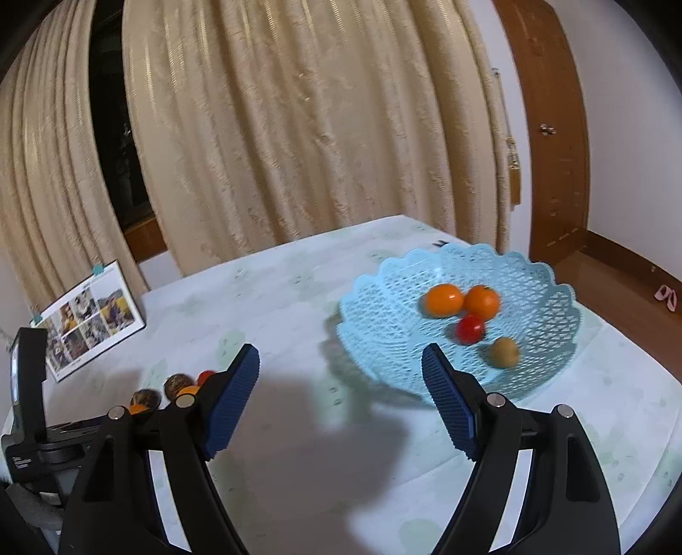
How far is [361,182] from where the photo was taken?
0.78 metres

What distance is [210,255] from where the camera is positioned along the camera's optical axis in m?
0.71

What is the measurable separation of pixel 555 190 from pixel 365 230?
1461mm

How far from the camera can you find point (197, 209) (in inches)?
25.39

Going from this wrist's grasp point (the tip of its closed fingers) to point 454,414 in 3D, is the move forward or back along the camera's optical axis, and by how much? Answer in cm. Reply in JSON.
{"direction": "back", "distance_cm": 5.5}

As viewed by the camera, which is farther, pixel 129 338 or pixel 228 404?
pixel 129 338

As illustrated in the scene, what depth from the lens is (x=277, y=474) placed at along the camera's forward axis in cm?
15.0

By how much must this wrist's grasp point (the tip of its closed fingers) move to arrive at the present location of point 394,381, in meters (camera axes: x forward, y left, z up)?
(0.038, -0.038, -0.033)

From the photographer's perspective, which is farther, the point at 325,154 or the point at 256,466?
the point at 325,154

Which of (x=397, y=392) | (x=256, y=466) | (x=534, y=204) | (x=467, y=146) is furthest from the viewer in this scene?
(x=534, y=204)

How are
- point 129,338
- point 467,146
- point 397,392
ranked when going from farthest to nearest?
point 467,146 > point 129,338 > point 397,392

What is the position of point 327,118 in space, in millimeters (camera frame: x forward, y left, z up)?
(572, 27, 406)

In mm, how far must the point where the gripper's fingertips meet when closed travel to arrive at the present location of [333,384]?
107

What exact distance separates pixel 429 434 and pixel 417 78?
0.87 m

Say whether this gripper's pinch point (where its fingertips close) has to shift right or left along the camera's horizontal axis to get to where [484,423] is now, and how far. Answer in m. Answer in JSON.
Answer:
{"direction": "right", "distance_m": 0.044}

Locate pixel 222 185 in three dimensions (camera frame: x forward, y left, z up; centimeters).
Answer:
(56.4, 28.1, 22.9)

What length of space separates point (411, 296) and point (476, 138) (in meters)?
0.74

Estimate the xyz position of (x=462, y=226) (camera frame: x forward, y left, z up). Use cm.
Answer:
(85.7, -44.6, 19.2)

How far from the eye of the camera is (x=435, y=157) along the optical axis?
722 mm

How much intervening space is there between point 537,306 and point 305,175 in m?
0.68

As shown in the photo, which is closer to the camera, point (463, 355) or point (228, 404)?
point (228, 404)

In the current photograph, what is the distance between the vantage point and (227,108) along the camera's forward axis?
1.880 ft

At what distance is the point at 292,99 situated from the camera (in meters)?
0.59

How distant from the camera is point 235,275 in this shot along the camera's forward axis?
0.48 metres

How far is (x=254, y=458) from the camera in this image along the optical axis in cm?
16.4

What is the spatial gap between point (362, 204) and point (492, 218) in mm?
488

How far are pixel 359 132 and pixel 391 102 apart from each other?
0.461ft
